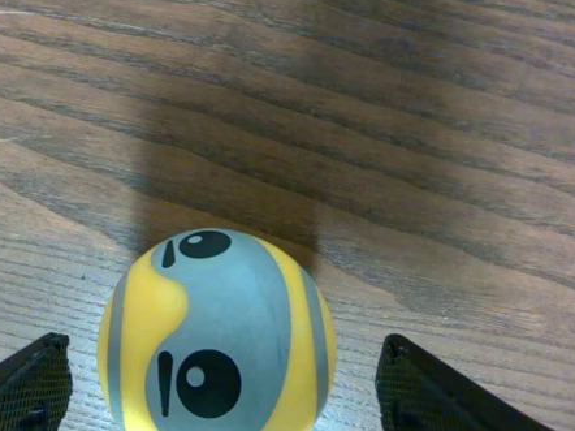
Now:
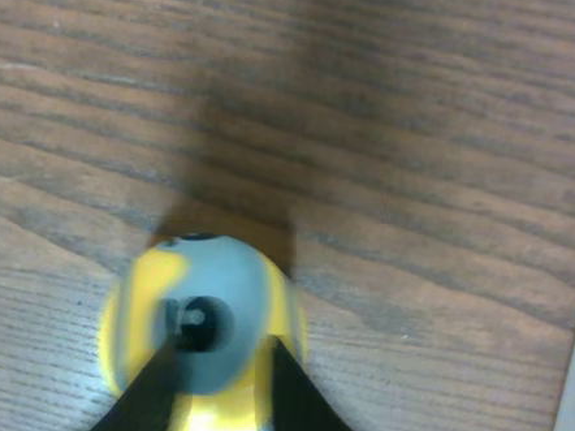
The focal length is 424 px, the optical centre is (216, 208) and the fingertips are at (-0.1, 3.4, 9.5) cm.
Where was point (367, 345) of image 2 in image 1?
[402, 327]
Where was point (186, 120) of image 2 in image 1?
[201, 72]
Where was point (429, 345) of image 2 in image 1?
[473, 328]
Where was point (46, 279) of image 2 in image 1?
[45, 251]
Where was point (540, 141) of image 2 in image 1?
out of view
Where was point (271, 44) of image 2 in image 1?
out of view
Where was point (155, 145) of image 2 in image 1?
[165, 101]
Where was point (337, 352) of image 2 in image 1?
[369, 334]
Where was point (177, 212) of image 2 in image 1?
[190, 177]
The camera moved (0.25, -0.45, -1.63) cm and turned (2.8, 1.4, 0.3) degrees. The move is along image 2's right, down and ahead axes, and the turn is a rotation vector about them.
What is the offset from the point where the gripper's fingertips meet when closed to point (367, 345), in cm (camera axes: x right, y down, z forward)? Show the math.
In image 1: (402, 327)
Lens distortion: small
Corrected for the turn = (402, 327) rotated by (-2.8, -1.4, -0.3) degrees = (393, 347)
Parallax in x = 393 - 367 = 26 px
Pixels from centre = 393 - 216 = 177 px
Depth = (focal length · move right - pixels from centre · move ahead) / parallax = (424 · 0.25 - 177 · (-1.63)) / 26 = (106 - (-288.51)) / 26 = 394.51 / 26 = 15.2 cm
Right of the camera = (x - centre x) · depth / focal length = (367 - 216) · 15.2 / 424 = 5.4 cm
Down from the camera = (y - centre y) · depth / focal length = (345 - 208) · 15.2 / 424 = 4.9 cm
From the fingertips = (right, down, depth) - fingertips = (5.4, 4.9, 15.2) - (-0.1, 3.4, 9.5) = (5.5, 1.5, 5.7) cm
Would the fingertips close on that exact spot? no
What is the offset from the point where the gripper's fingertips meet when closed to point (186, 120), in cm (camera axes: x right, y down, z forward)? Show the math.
In image 1: (201, 72)
Lens distortion: small
Corrected for the turn = (201, 72) rotated by (-2.8, -1.4, -0.3) degrees = (190, 94)
Parallax in y = 94 - 120 = -26 px
Pixels from centre = 94 - 208 = -114 px
Depth = (focal length · move down - pixels from centre · move ahead) / parallax = (424 · (-0.45) - (-114) · (-1.63)) / (-26) = (-190.8 - 185.82) / (-26) = -376.62 / (-26) = 14.5 cm
Right of the camera = (x - centre x) · depth / focal length = (186 - 216) · 14.5 / 424 = -1.0 cm
Down from the camera = (y - centre y) · depth / focal length = (120 - 208) · 14.5 / 424 = -3.0 cm
From the fingertips = (right, down, depth) - fingertips = (-1.0, -3.0, 14.5) - (-0.1, 3.4, 9.5) = (-0.9, -6.4, 5.0) cm
Would the fingertips close on that exact spot? no
